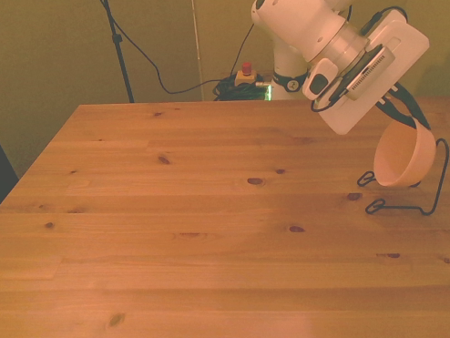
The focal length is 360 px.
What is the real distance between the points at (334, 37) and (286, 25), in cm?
7.4
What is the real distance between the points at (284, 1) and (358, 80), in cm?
17.0
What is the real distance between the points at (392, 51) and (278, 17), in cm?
18.3
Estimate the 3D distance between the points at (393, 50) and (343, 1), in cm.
10.8
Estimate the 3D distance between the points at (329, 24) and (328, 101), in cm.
12.1
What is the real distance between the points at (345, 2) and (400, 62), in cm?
12.7
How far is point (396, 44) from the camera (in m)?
0.554
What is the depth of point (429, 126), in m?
0.581
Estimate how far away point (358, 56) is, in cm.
55.4
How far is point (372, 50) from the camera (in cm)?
55.8
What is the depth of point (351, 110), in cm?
58.3
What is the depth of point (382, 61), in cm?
56.0
